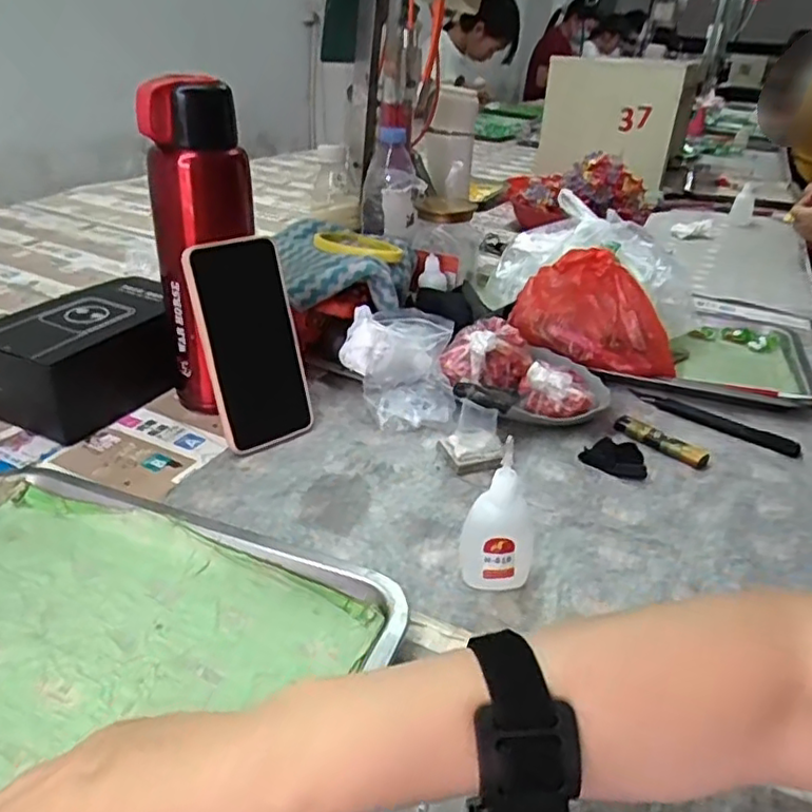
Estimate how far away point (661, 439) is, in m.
0.560
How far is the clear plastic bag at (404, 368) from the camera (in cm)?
60.2
